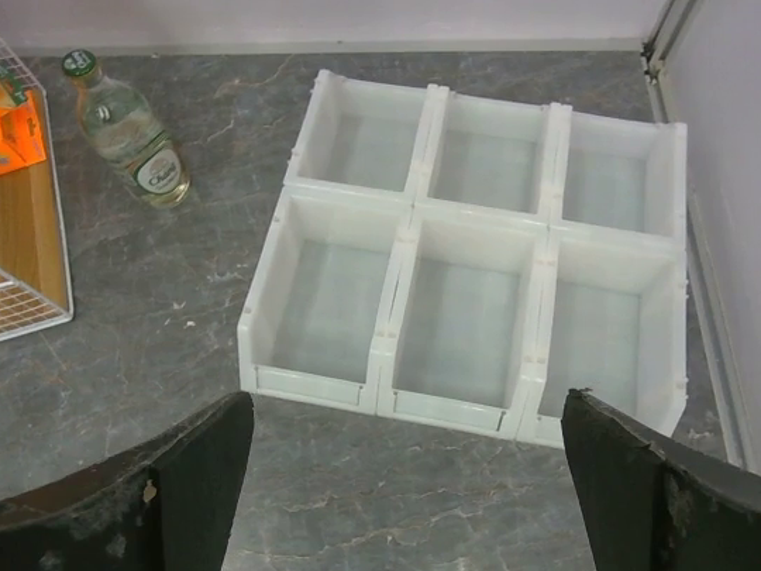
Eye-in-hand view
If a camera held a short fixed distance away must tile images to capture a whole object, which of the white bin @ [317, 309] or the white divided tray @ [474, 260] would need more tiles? the white divided tray
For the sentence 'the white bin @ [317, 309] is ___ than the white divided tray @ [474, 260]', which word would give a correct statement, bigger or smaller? smaller
